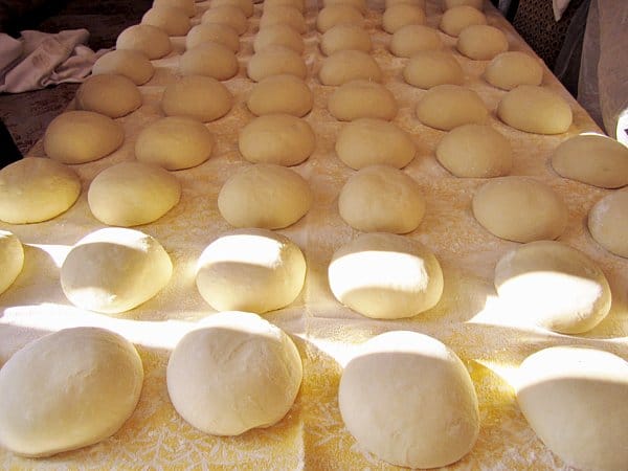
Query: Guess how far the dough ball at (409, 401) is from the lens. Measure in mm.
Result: 584 millimeters.
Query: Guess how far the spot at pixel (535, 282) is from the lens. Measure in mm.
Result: 697 millimeters.
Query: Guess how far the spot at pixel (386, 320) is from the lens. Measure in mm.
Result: 698 millimeters.
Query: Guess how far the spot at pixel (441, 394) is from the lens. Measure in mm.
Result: 588 millimeters.
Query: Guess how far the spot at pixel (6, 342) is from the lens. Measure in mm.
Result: 669 millimeters.
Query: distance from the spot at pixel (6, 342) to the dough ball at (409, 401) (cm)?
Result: 38.5 centimeters.
